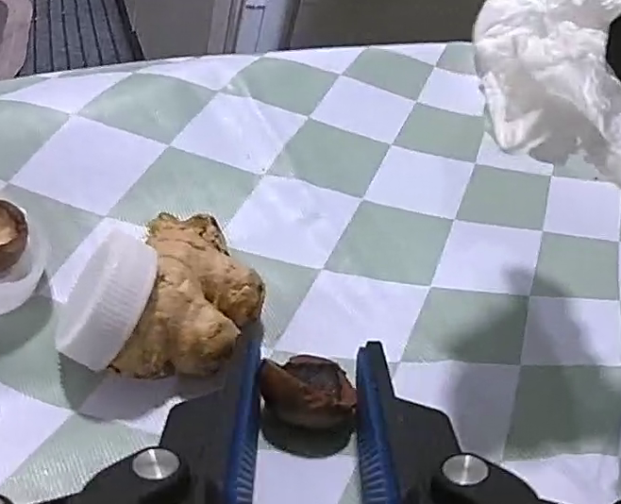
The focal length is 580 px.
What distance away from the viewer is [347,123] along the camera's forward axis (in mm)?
196

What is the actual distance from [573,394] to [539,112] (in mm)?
72

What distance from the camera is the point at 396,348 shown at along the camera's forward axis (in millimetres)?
137

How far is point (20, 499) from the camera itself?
92mm

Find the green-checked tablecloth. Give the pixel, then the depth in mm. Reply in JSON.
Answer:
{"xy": [502, 341], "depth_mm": 143}

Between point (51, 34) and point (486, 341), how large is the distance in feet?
3.792

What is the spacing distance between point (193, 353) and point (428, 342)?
58 mm

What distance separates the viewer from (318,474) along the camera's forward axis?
0.356ft

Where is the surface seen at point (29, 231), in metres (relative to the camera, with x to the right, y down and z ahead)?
(-0.073, -0.004, 0.138)

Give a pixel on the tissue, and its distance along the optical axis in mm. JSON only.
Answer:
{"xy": [559, 86], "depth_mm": 93}

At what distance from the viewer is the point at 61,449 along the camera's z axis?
10.2 cm

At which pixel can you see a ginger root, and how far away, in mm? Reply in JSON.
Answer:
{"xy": [195, 308], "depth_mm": 117}

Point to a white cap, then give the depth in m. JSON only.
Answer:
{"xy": [106, 308], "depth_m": 0.109}

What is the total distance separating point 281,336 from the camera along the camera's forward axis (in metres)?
0.135

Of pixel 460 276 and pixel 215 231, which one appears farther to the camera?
pixel 460 276

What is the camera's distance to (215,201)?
0.531 feet

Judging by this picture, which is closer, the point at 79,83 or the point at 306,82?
the point at 79,83

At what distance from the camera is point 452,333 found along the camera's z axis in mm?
143

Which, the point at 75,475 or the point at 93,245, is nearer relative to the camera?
the point at 75,475

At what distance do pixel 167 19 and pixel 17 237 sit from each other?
2.231 feet

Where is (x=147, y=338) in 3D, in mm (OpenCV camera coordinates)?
(-33, 18, 115)
